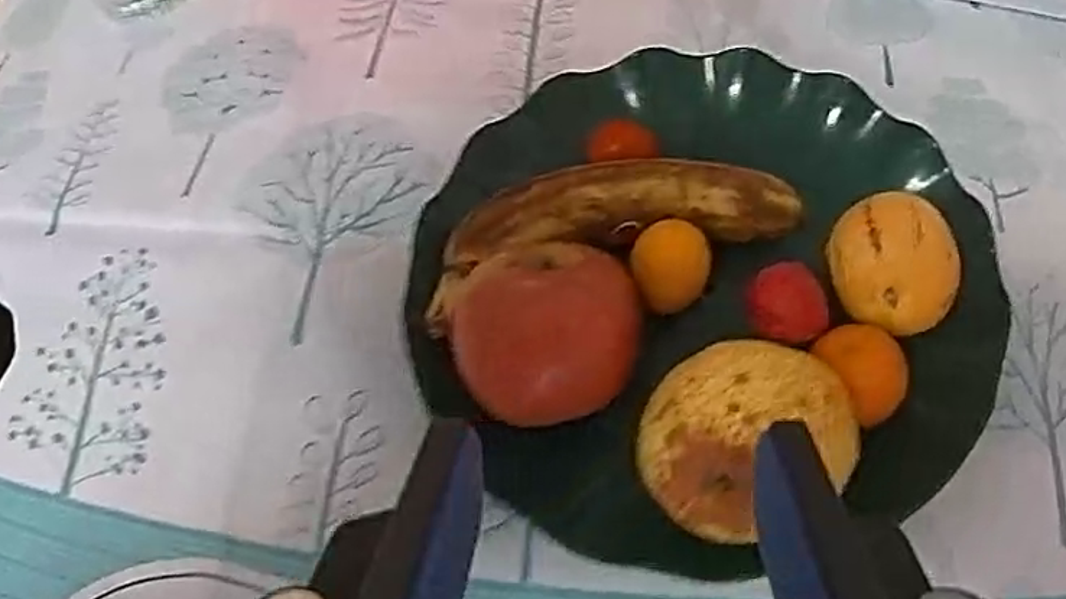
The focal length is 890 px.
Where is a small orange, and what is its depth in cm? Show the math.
Location: (865, 357)
Edges: (839, 324), (897, 409)
Size in the image = sqrt((897 - 839)^2 + (409 - 324)^2) = 103 px
Actual size: about 3.7 cm
Distance from the camera = focal length * actual size / size in the image = 890 * 3.7 / 103 = 32.0 cm
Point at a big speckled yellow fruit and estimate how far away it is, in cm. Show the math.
Location: (889, 246)
Edges: (871, 197), (916, 332)
Size in the image = sqrt((916 - 871)^2 + (332 - 197)^2) = 142 px
Actual size: about 5.4 cm
Distance from the camera = focal length * actual size / size in the image = 890 * 5.4 / 142 = 33.8 cm
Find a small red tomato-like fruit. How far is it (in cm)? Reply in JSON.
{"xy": [785, 292], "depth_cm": 31.8}
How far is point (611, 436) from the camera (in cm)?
31.8
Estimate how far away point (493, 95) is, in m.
0.428
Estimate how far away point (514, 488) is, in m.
0.293
